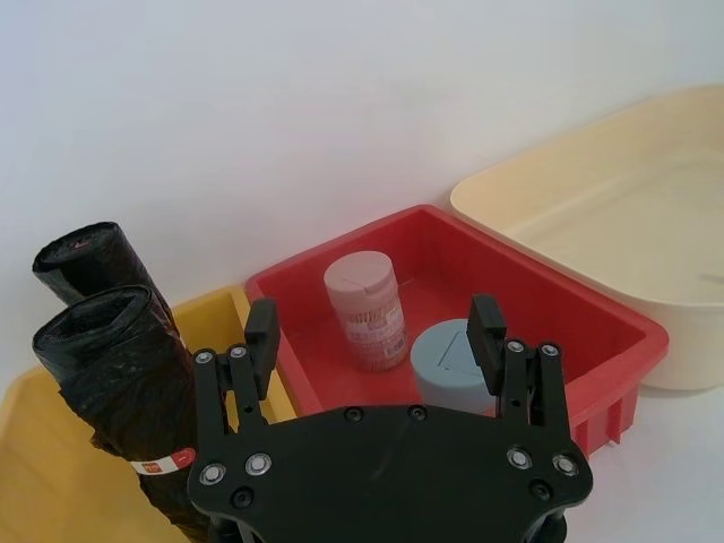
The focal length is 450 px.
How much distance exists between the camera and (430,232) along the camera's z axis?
41.0cm

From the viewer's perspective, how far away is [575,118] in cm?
47.6

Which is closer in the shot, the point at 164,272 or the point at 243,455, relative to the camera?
the point at 243,455

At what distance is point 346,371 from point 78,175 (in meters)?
0.23

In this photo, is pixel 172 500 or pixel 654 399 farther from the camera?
pixel 654 399

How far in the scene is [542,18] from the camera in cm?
42.2

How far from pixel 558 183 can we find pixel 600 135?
7.2 cm

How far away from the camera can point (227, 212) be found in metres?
0.34

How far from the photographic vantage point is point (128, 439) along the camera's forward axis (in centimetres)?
18.4

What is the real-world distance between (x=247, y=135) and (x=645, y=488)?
338 millimetres

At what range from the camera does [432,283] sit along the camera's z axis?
42.4 centimetres

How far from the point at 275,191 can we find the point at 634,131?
1.339 feet

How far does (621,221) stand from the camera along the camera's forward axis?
44.7 cm

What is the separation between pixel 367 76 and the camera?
0.36 m

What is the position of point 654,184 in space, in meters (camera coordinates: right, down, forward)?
(0.326, -0.098, 0.490)

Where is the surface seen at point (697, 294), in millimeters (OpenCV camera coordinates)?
(263, 17, 344)

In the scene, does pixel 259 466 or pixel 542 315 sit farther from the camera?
pixel 542 315
